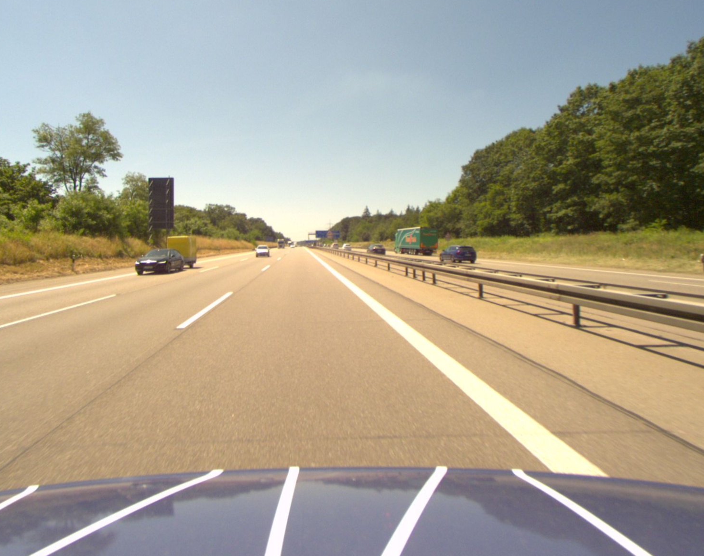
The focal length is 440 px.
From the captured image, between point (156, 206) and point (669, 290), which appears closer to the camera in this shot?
point (669, 290)

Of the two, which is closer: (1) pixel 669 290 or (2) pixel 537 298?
(2) pixel 537 298

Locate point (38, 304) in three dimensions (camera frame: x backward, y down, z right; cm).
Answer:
(-1215, 82, -962)

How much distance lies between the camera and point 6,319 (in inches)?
374

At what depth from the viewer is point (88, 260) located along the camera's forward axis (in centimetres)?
2895

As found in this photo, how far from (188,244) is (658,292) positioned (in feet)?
83.3

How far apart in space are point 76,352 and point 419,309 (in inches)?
288

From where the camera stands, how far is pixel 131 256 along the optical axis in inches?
1456

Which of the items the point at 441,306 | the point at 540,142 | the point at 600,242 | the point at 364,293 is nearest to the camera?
the point at 441,306

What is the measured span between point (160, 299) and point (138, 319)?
3486mm

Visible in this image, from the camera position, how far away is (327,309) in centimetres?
1072

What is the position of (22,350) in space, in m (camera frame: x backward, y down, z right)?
(-6.63, 1.21, -5.51)

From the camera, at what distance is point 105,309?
11007 mm

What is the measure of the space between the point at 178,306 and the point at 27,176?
150ft

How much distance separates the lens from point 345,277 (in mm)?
20038

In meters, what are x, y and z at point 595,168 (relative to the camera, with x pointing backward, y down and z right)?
(-58.34, -13.89, 29.67)

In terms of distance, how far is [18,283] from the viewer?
62.1 feet

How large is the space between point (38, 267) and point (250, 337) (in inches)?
859

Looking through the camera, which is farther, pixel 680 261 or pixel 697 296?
pixel 680 261

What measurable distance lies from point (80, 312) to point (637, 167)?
2145 inches

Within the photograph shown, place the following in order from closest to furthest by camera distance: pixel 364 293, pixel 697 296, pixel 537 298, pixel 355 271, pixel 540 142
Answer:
pixel 537 298 < pixel 364 293 < pixel 697 296 < pixel 355 271 < pixel 540 142

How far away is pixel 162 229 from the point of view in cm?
5264

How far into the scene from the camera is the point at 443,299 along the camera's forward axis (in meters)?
12.6
